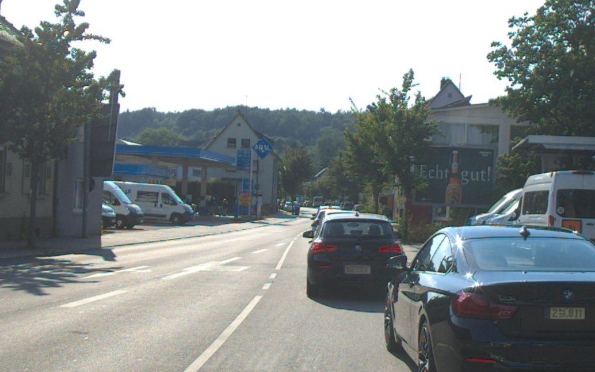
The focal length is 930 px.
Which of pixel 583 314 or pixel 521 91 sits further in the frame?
pixel 521 91

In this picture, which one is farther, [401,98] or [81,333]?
[401,98]

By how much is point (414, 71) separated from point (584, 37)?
795cm

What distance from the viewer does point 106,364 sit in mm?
9092

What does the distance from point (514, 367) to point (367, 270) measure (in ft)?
30.6

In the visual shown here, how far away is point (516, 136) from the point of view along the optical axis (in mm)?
49150

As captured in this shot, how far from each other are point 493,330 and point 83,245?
2844 centimetres

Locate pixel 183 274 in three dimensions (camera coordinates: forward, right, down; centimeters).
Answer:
(2132, -258, 193)

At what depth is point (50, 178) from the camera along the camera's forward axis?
36754 millimetres

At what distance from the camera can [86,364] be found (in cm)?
908

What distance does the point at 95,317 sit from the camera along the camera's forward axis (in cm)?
1279

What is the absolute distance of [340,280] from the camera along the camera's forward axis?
51.0ft

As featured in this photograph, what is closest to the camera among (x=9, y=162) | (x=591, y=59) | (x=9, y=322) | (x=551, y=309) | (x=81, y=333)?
(x=551, y=309)

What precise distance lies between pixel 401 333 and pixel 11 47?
26279 mm

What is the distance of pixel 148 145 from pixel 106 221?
87.9 feet

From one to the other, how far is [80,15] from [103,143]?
8662 mm

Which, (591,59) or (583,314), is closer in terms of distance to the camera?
(583,314)

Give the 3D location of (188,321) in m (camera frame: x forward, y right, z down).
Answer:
(12.52, -1.46, 1.72)

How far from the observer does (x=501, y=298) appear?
6286mm

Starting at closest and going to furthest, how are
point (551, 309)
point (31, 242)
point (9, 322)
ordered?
point (551, 309) < point (9, 322) < point (31, 242)

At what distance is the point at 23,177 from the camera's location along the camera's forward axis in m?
34.6

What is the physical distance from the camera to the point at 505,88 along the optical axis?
4187 cm

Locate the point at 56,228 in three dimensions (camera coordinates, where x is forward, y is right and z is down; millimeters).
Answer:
(37153, -9448, 1617)
